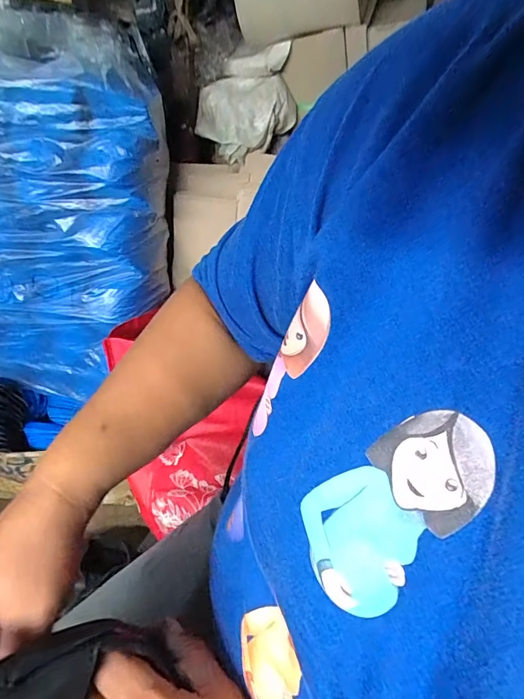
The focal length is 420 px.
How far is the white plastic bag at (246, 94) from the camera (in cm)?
67.0
